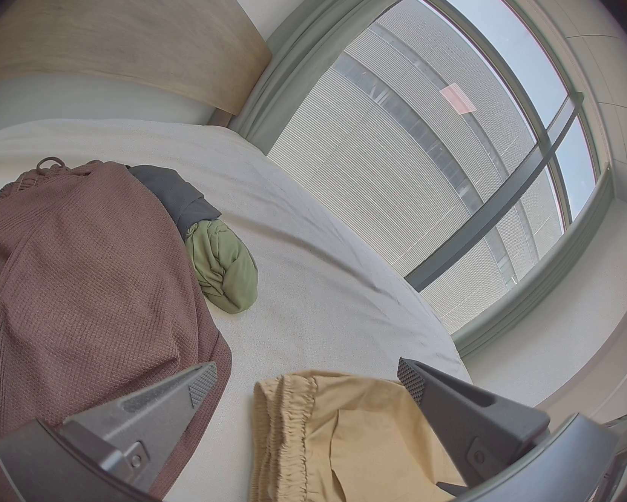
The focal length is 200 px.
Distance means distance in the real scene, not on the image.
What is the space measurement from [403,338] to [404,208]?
0.933 m

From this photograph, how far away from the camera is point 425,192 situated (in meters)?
1.157

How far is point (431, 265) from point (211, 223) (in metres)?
1.467

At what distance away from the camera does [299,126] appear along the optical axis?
1041 mm

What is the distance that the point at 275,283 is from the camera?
313 millimetres

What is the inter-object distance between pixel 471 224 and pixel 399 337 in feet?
3.953

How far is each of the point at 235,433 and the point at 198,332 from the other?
10.0 cm

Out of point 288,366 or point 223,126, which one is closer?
point 288,366

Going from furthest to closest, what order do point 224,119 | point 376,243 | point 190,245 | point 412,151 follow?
point 376,243, point 412,151, point 224,119, point 190,245

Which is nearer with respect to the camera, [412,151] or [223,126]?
[223,126]

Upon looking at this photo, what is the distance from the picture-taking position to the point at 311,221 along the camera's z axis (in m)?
0.665

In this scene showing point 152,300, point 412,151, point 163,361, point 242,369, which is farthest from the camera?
point 412,151

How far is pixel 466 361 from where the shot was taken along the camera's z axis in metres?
1.402

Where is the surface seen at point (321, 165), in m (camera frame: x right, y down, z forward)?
(0.052, -0.514, 1.130)

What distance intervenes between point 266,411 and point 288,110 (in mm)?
1170

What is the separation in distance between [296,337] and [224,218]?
9.49 inches

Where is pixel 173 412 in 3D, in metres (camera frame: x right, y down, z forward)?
(-0.048, 0.055, 0.044)

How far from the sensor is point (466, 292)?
4.362 ft

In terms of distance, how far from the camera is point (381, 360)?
0.359 meters

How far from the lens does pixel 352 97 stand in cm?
95.8

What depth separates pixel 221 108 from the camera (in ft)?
2.449

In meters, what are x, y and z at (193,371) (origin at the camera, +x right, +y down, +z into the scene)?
(-0.051, 0.050, 0.064)

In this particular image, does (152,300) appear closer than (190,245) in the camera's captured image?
Yes
